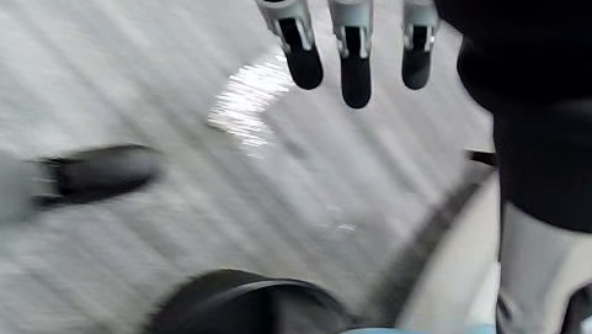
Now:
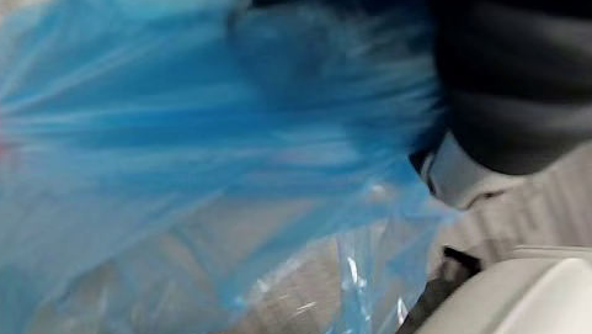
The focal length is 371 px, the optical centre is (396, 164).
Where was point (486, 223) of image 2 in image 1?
hidden
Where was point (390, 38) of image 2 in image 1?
moved
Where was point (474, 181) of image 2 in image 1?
on the gripper
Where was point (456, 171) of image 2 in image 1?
on the gripper
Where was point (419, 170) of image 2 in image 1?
on the gripper
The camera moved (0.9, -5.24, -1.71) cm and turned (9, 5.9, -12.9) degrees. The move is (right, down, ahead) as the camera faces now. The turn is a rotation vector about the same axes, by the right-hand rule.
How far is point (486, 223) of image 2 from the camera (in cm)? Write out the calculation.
Same point in image 1: hidden, so can't triangulate
Estimated depth ≈ 100.9 cm
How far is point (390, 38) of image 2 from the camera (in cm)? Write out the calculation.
Same point in image 1: it moved, so can't triangulate
Estimated depth ≈ 8.0 cm
